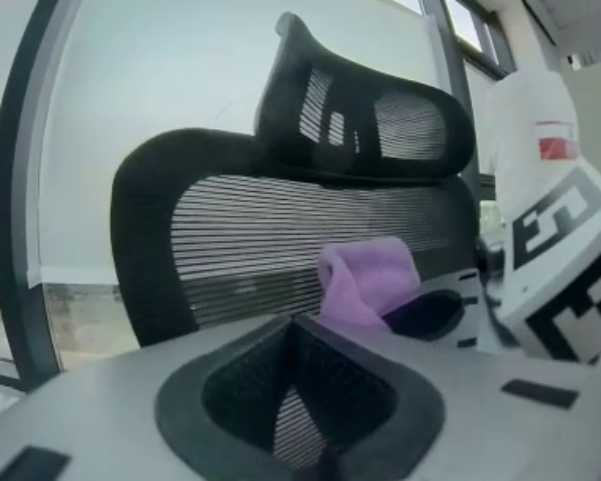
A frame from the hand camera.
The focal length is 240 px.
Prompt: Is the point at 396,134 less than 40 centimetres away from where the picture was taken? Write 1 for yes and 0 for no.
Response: 1

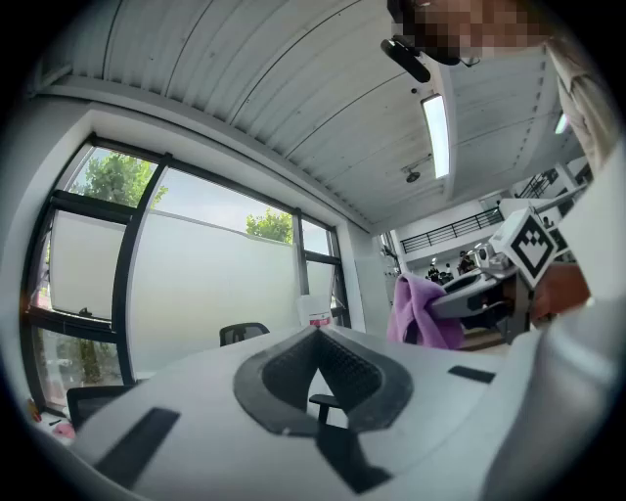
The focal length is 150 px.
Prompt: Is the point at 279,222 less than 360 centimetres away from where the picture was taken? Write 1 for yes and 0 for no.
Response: 1

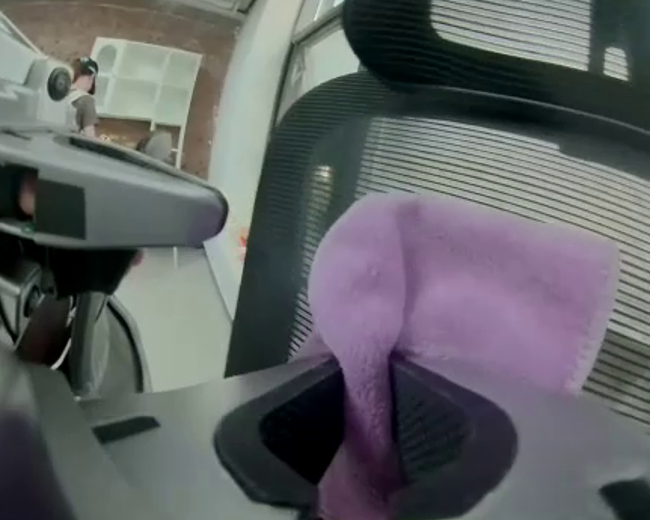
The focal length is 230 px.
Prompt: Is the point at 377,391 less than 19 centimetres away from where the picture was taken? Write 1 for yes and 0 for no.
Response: 1

